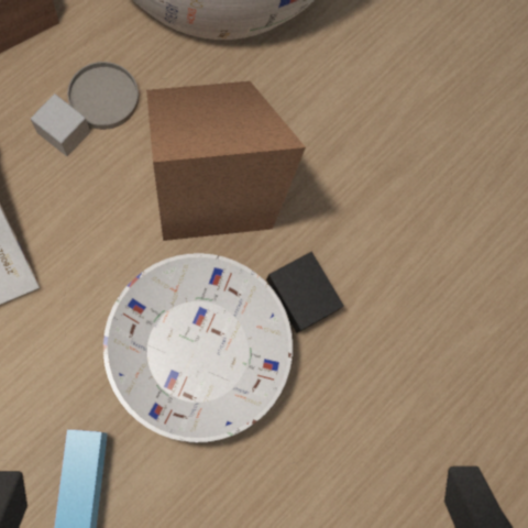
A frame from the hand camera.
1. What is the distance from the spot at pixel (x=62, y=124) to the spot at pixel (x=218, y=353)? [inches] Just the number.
8.7
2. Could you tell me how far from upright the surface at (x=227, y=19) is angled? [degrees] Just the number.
13
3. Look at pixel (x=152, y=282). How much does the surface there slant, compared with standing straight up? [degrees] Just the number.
33
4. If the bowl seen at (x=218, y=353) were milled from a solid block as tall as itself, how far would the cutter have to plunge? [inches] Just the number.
1.5
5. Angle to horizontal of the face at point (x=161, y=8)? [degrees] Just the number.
76
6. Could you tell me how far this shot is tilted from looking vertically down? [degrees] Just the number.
16
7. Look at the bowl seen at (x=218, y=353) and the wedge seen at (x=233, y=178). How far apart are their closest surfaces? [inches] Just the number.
0.9
